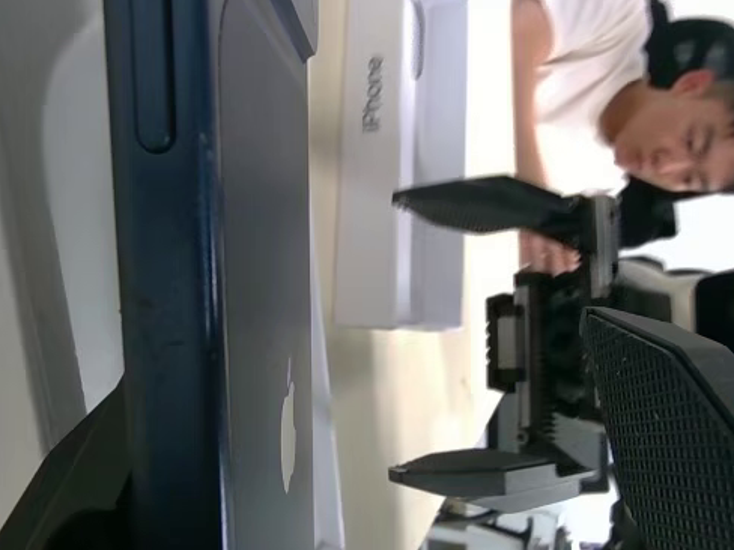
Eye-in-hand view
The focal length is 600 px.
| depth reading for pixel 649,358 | 8.2 cm |
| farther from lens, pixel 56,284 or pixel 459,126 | pixel 459,126 |
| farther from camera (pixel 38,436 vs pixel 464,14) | pixel 464,14 |
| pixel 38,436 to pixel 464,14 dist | 28.3 cm |
